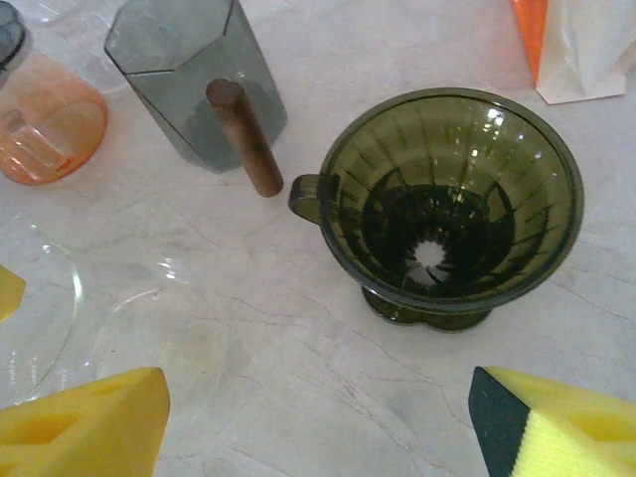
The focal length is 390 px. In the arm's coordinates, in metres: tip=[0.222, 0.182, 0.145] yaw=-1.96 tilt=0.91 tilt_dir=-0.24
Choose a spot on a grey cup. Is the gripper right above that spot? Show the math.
Grey cup: at (194, 84)
Going straight down, the gripper lands at: (367, 405)
Offset right in the image ~ -0.079 m
Offset up in the image ~ 0.164 m
Image right, in the arm's axes = (cos(yaw), sin(yaw)) = (cos(-1.96), sin(-1.96)) = (-0.379, -0.925)
Image up, in the arm's axes = (-sin(yaw), cos(yaw)) = (0.925, -0.379)
Move = offset right * image right + offset up * image up = -0.079 * (-0.379, -0.925) + 0.164 * (0.925, -0.379) = (0.182, 0.011) m
New position = tip + move = (0.222, 0.182) + (0.182, 0.011) = (0.404, 0.193) m
Distance to move = sqrt(0.182**2 + 0.011**2) = 0.182 m
Lined up (within 0.02 m)? 0.182 >= 0.02, so no
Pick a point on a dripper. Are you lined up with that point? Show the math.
Dripper: at (537, 199)
Going straight down, the gripper lands at: (367, 405)
Offset right in the image ~ 0.084 m
Offset up in the image ~ 0.079 m
Image right, in the arm's axes = (cos(yaw), sin(yaw)) = (cos(-1.96), sin(-1.96)) = (-0.379, -0.925)
Image up, in the arm's axes = (-sin(yaw), cos(yaw)) = (0.925, -0.379)
Move = offset right * image right + offset up * image up = 0.084 * (-0.379, -0.925) + 0.079 * (0.925, -0.379) = (0.041, -0.108) m
New position = tip + move = (0.222, 0.182) + (0.041, -0.108) = (0.263, 0.074) m
Distance to move = sqrt(0.041**2 + (-0.108)**2) = 0.116 m
Lined up (within 0.02 m)? 0.116 >= 0.02, so no
